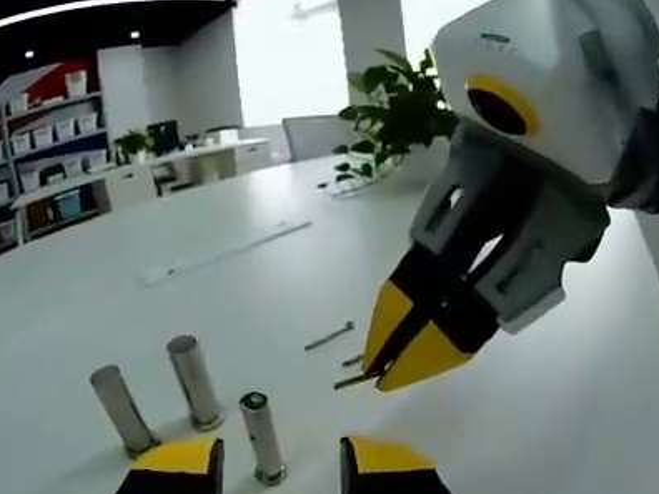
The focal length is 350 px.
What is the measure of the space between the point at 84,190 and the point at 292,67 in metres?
3.06

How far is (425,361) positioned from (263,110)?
14.273 ft

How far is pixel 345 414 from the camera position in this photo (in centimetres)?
21.1

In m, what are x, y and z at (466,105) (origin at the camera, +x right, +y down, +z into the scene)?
(0.052, -0.053, 0.116)

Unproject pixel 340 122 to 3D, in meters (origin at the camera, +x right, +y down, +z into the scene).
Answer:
(0.078, -0.706, 1.909)

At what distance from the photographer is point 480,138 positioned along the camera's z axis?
14.9 centimetres

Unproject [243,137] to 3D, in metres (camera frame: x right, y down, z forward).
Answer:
(-1.075, -1.460, 4.362)

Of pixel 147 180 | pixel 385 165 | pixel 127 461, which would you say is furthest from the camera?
pixel 147 180

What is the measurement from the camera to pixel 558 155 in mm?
94

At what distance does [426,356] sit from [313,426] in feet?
0.33

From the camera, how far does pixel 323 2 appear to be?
2.96 metres

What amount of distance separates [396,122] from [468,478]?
0.76m

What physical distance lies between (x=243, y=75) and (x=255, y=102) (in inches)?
17.39

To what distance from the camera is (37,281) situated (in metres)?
0.44

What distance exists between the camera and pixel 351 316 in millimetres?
325

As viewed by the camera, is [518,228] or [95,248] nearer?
[518,228]

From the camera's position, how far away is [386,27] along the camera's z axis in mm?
2493

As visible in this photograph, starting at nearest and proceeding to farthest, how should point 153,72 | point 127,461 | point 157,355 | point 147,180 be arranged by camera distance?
point 127,461 → point 157,355 → point 147,180 → point 153,72

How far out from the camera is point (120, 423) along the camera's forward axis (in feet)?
0.51

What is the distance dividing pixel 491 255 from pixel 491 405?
0.431ft

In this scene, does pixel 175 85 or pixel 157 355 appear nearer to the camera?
pixel 157 355

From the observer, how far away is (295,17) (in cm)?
326.7

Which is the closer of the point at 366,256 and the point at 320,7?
the point at 366,256
